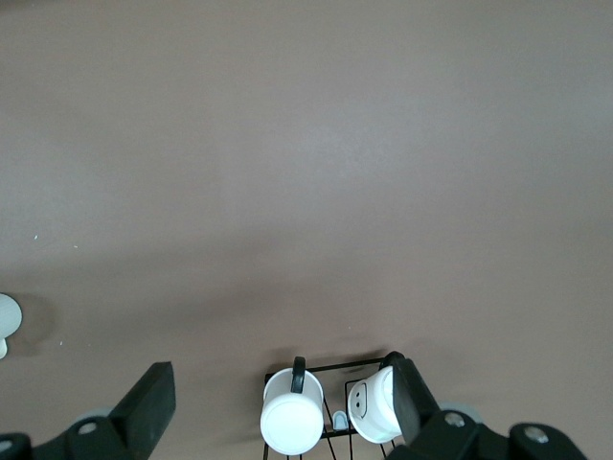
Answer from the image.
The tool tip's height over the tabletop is 18.0 inches.
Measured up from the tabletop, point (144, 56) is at 0.0 inches.
